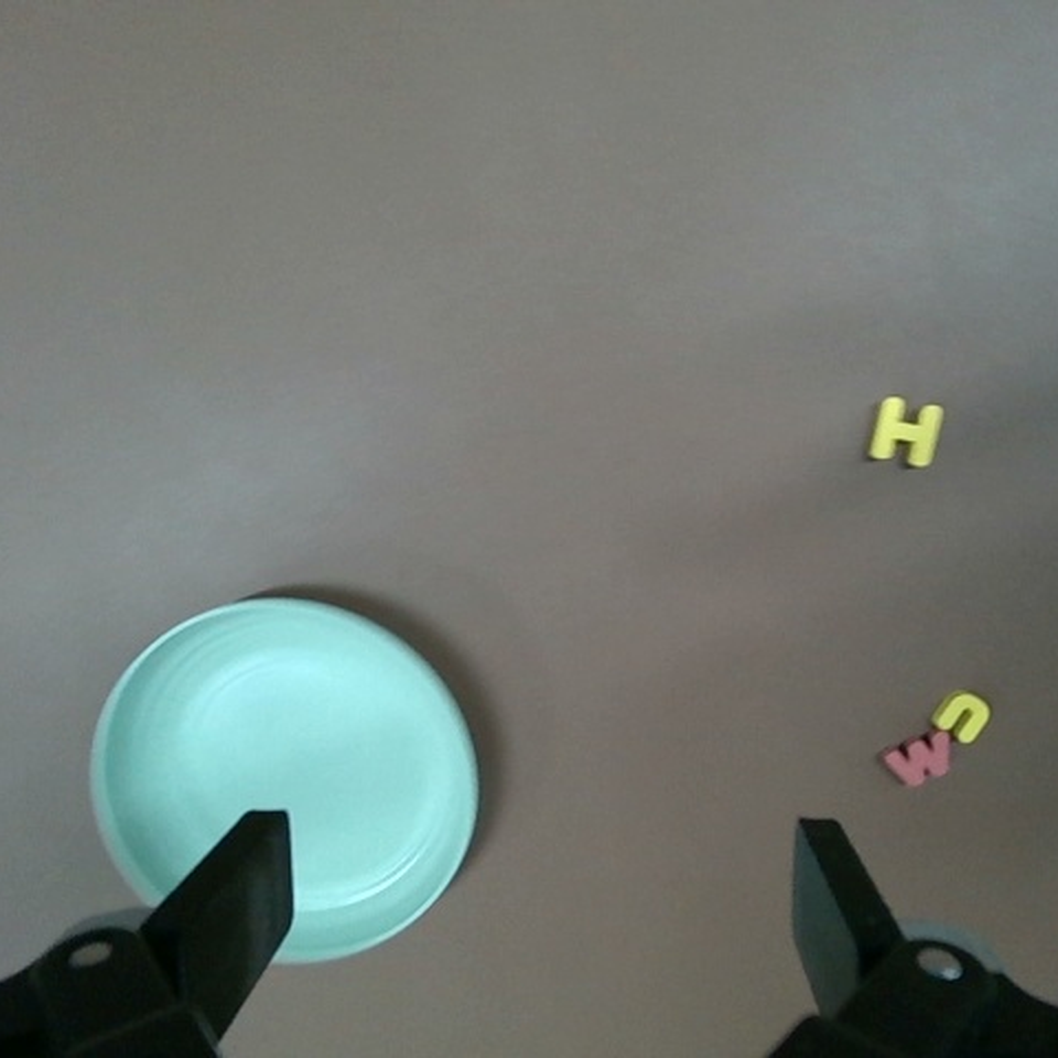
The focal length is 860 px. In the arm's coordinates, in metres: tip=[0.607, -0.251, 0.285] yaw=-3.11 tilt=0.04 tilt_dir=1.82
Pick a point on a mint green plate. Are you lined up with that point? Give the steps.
Mint green plate: at (270, 704)
Where the gripper would land: (574, 587)
Offset right in the image ≈ -0.165 m
Offset up in the image ≈ -0.060 m
Image right, in the arm's axes = (cos(yaw), sin(yaw)) = (cos(-3.11), sin(-3.11)) = (-1.000, -0.032)
Image up, in the arm's axes = (-sin(yaw), cos(yaw)) = (0.032, -1.000)
Move = offset right × image right + offset up × image up = -0.165 × (-1.000, -0.032) + (-0.060) × (0.032, -1.000) = (0.163, 0.065) m
Target = tip + move = (0.607, -0.251) + (0.163, 0.065) = (0.770, -0.186) m
Length of the move = √(0.163² + 0.065²) = 0.175 m
Lined up (within 0.02 m)? 0.175 ≥ 0.02, so no
